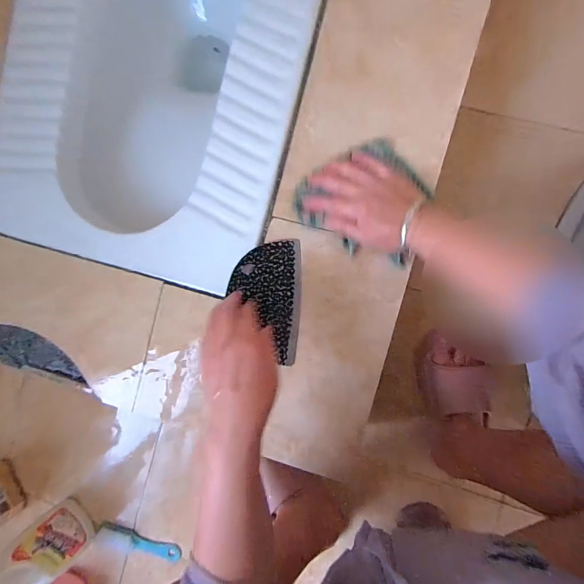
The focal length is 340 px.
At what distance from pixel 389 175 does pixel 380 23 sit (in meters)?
0.183

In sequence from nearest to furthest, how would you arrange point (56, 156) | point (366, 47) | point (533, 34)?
point (366, 47), point (56, 156), point (533, 34)

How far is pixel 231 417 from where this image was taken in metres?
0.298

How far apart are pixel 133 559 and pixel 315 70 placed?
0.888 metres

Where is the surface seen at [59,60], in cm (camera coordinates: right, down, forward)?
(-31.3, -31.2, 45.6)

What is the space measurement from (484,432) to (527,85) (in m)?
0.538

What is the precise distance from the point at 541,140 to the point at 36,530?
1.051m

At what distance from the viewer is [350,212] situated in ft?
1.239

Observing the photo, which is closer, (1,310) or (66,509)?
(1,310)

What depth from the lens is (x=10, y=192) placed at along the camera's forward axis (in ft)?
1.494

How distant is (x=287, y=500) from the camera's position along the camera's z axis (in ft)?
1.764

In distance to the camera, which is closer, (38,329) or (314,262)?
(314,262)

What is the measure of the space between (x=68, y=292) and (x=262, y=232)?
292 mm

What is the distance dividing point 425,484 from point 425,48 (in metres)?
0.611

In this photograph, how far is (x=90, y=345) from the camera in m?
0.473

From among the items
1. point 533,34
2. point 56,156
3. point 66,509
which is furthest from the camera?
point 66,509

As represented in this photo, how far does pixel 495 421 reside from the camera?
506mm

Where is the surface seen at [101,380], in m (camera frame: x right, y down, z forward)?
(-0.260, 0.120, 0.462)

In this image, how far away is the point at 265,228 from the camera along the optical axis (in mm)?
428

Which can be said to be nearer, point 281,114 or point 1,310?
point 281,114

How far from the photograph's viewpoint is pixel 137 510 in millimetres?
660

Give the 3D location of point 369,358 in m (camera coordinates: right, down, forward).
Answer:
(0.095, 0.082, 0.418)

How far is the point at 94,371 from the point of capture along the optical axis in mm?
464
